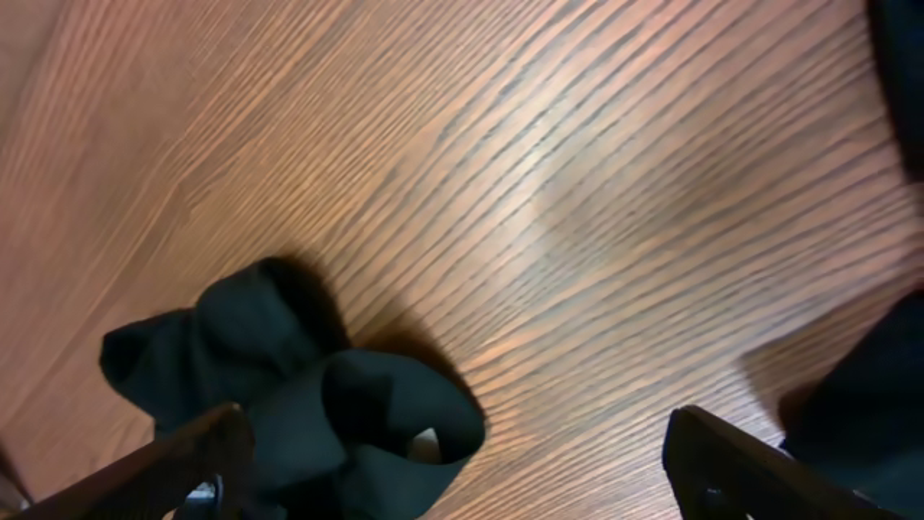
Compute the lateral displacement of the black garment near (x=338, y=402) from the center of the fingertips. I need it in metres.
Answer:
0.079 m to the left
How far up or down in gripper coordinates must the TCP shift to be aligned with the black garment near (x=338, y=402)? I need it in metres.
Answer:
0.142 m down
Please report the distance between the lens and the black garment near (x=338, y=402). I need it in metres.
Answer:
0.306 m
